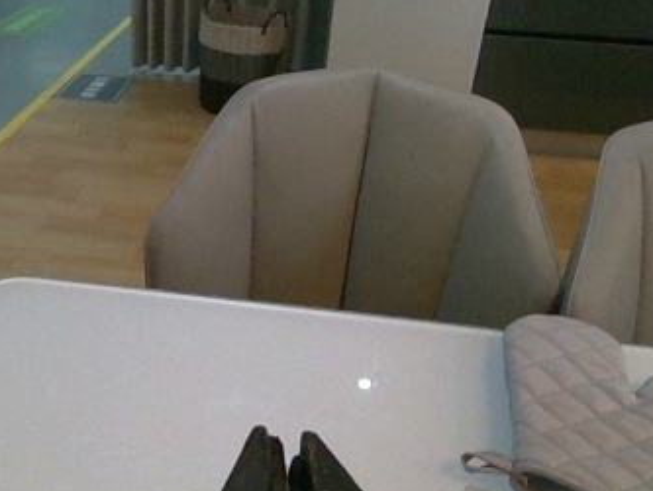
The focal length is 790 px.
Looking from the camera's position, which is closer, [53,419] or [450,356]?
[53,419]

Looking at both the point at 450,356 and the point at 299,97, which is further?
the point at 299,97

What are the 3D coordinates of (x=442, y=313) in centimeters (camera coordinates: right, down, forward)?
(13.9, 8.4, 98.9)

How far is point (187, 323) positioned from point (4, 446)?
232mm

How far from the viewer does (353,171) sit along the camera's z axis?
38.24 inches

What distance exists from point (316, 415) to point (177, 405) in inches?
4.63

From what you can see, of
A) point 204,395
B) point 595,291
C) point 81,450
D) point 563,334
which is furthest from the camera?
point 595,291

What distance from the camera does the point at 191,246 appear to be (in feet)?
3.00

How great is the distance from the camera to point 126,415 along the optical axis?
0.63 metres

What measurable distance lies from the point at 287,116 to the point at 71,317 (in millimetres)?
345

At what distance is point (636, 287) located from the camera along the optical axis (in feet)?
3.02

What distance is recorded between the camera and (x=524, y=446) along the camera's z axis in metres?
0.60

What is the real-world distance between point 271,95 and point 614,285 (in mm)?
429

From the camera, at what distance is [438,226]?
966 millimetres

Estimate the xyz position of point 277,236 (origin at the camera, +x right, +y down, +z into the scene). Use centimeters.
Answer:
(-6.3, -1.0, 98.0)

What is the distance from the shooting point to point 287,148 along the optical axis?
0.94 metres

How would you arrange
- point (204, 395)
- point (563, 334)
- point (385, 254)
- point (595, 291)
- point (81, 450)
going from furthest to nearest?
point (385, 254)
point (595, 291)
point (563, 334)
point (204, 395)
point (81, 450)

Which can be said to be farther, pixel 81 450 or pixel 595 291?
pixel 595 291

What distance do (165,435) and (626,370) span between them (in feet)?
1.43

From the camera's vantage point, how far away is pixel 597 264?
87.8 cm

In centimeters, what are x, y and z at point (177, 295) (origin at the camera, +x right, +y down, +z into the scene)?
(-15.6, 5.2, 80.6)

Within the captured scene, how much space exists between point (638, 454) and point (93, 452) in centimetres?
41.2

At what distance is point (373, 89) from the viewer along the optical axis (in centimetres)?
94.5
